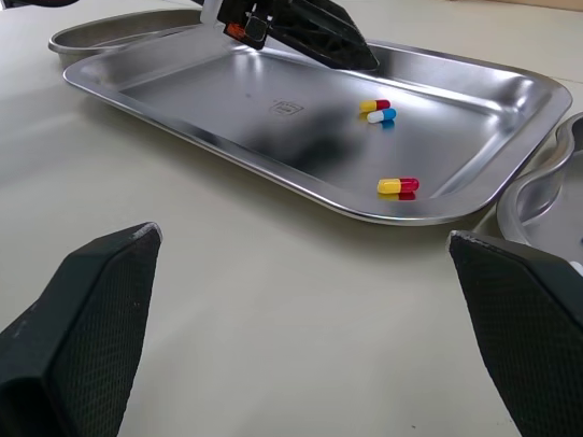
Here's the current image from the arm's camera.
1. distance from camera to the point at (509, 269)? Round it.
From the lens, the point at (509, 269) is about 3 inches away.
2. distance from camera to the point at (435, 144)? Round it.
From the lens, the point at (435, 144) is about 10 inches away.
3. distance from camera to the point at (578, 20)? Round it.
From the lens, the point at (578, 20) is about 19 inches away.
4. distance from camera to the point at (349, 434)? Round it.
From the lens, the point at (349, 434) is about 5 inches away.
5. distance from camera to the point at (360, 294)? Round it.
From the lens, the point at (360, 294) is about 6 inches away.
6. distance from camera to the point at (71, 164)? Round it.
From the lens, the point at (71, 164) is about 10 inches away.
